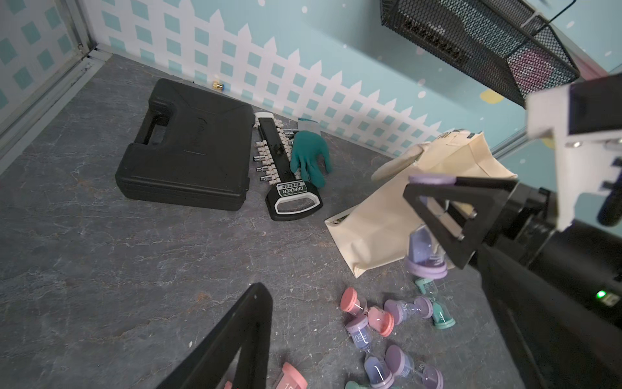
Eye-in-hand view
Estimate depth: the surface at (193, 141). Reply in plain English.
Answer: That's 387 millimetres.
How far off is the black case from whoever took this picture? Reply in plain English.
Answer: Estimated at 379 millimetres.
From where this photo was taken, how far away is the surface at (277, 125)? Reply in plain English.
Answer: The camera is 574 millimetres from the surface at (277, 125).
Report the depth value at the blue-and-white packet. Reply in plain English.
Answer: No blue-and-white packet in view, so I can't say.
